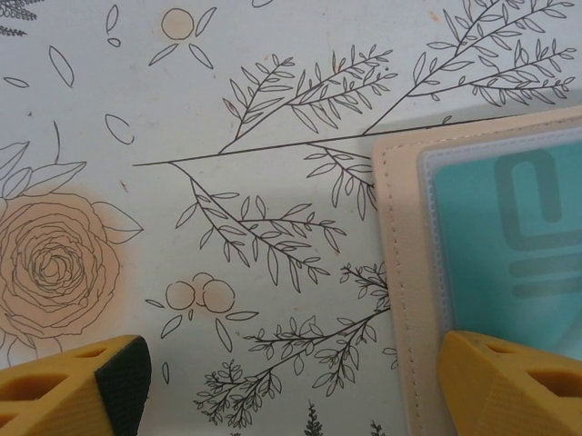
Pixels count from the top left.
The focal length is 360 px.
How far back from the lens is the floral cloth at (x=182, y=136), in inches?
3.9
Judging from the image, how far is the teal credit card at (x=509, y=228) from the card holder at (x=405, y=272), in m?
0.029
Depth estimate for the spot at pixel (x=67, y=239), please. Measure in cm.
10.0
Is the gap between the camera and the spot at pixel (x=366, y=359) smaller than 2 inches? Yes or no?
No.
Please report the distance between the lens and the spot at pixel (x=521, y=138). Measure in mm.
93
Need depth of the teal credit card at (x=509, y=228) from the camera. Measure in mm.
93
